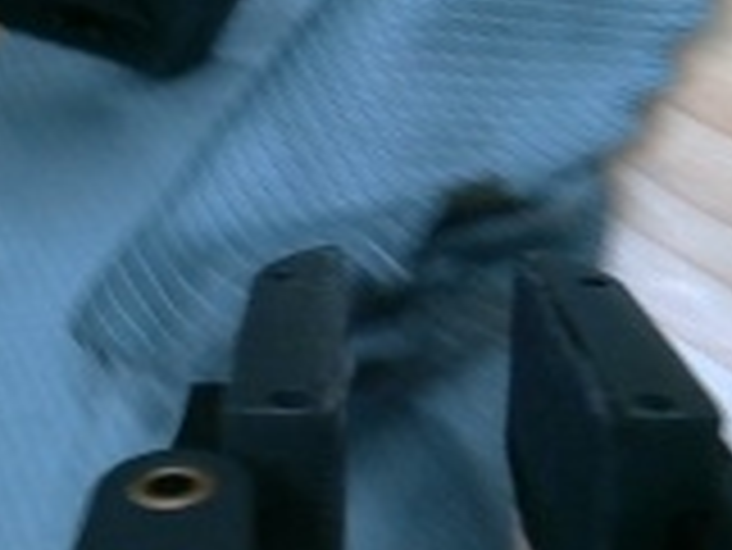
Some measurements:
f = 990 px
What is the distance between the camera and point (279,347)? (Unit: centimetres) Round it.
around 8 cm

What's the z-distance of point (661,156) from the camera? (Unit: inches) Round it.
around 6 in

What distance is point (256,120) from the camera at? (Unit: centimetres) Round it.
around 14 cm

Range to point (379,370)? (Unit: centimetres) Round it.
around 13 cm

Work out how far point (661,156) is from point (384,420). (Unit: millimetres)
around 65 mm

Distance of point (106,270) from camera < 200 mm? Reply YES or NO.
YES

